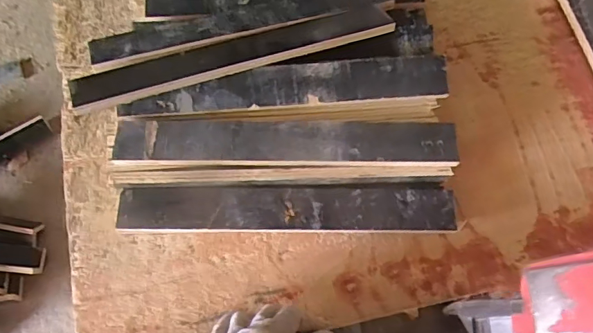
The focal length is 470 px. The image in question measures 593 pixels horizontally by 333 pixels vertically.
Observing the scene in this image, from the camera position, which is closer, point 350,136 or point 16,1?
point 350,136

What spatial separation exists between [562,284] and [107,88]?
1.489ft

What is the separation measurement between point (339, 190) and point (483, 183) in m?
0.184

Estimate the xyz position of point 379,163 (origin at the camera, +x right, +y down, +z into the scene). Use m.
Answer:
(0.091, -0.003, 0.516)

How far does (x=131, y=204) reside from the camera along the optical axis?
0.525 m

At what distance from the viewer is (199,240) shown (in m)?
0.543

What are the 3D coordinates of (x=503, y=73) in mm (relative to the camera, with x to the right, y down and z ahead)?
(274, -123, 626)

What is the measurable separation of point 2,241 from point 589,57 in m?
1.339

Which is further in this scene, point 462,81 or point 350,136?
point 462,81

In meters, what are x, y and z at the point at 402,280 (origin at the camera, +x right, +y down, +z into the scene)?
(0.118, 0.128, 0.523)

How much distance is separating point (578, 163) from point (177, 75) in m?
0.495

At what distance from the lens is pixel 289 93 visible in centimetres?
53.6

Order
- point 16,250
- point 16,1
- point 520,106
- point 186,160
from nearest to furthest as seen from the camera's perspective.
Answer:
point 186,160 → point 520,106 → point 16,250 → point 16,1

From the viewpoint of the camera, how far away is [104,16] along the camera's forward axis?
66.2cm

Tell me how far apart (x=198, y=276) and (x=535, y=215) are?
0.401 meters

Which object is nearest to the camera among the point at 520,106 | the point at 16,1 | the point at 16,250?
the point at 520,106

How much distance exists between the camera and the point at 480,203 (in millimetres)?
568

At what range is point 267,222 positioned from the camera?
519 mm

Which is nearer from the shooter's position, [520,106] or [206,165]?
[206,165]

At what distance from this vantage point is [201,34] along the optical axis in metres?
0.561

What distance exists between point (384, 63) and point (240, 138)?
7.28 inches

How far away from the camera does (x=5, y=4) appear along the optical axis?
151.2 centimetres

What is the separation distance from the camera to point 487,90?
0.613 meters
